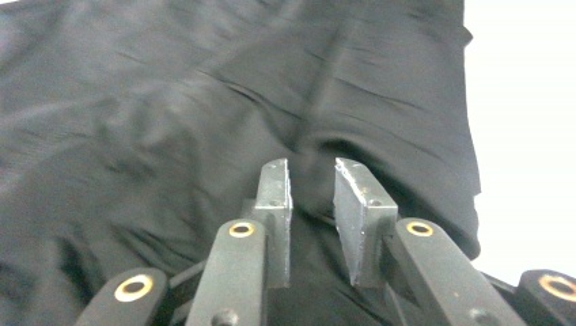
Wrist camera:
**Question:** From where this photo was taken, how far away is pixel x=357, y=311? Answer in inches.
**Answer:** The distance between the lens and pixel x=357, y=311 is 4.5 in.

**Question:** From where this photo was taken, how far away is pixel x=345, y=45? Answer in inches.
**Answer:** The distance between the lens and pixel x=345, y=45 is 8.1 in.

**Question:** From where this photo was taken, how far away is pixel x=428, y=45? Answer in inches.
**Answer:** The distance between the lens and pixel x=428, y=45 is 8.0 in.

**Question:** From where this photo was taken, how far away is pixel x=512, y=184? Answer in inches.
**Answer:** The distance between the lens and pixel x=512, y=184 is 6.5 in.

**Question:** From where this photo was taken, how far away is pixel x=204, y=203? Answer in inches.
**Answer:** The distance between the lens and pixel x=204, y=203 is 6.2 in.

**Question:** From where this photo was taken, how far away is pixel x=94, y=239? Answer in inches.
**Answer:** The distance between the lens and pixel x=94, y=239 is 5.8 in.

